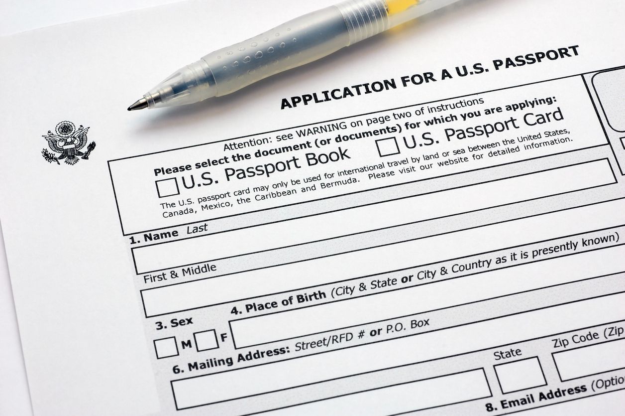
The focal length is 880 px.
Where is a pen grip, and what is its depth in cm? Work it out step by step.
Position in the image: (278, 50)
Edges: (213, 75), (346, 22)
Apparent span = sqrt((346 - 213)^2 + (75 - 22)^2) = 143 px
Actual span ≈ 4.0 cm
Depth = focal length * actual span / apparent span = 880 * 4.0 / 143 = 24.6 cm
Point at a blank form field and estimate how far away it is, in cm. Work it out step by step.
Position in the image: (372, 215)
Edges: (136, 260), (612, 174)
Apparent span = sqrt((612 - 136)^2 + (260 - 174)^2) = 484 px
Actual span ≈ 13.2 cm
Depth = focal length * actual span / apparent span = 880 * 13.2 / 484 = 24.0 cm
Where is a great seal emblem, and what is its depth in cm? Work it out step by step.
Position in the image: (67, 144)
Edges: (41, 151), (94, 141)
Apparent span = sqrt((94 - 41)^2 + (151 - 141)^2) = 54 px
Actual span ≈ 1.5 cm
Depth = focal length * actual span / apparent span = 880 * 1.5 / 54 = 24.4 cm
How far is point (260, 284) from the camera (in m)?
0.232
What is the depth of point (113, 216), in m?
0.236
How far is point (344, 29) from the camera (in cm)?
25.3
